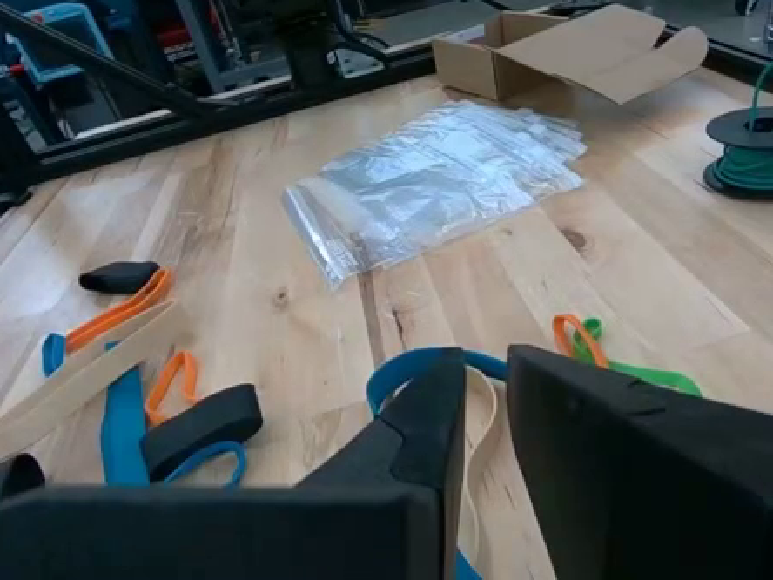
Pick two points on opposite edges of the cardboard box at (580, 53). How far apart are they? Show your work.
Actual size ≈ 26.2 cm
Edges: (434, 53), (705, 53)
Size in the image = 705 − 434 = 271 px
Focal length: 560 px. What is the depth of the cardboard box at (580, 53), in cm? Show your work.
Depth = focal length × actual size / size in the image = 560 × 26.2 / 271 = 54.1 cm
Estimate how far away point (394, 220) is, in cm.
40.5
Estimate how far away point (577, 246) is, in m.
0.339
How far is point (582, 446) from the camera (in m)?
0.069
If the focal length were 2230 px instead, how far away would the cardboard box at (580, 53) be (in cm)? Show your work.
Depth = focal length × actual size / size in the image = 2230 × 26.2 / 271 = 215.6 cm
